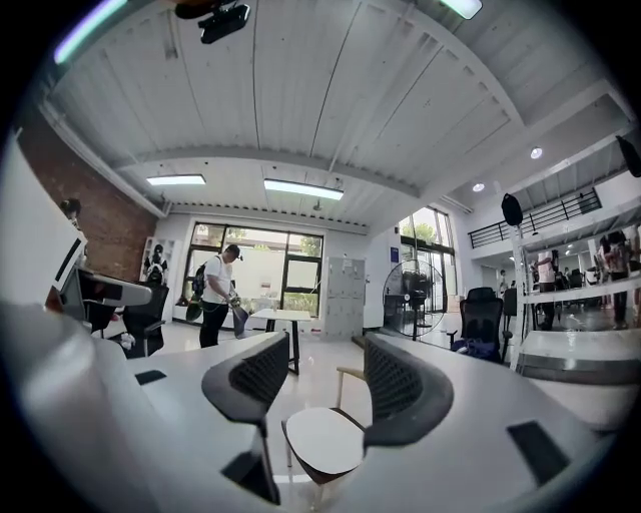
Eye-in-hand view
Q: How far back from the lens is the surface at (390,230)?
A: approximately 4.80 metres
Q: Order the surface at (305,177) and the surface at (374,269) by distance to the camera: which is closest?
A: the surface at (305,177)
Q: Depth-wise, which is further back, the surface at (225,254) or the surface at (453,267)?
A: the surface at (453,267)
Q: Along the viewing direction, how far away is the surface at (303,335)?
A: approximately 3.14 metres
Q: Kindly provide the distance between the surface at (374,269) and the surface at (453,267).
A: approximately 4.79 metres
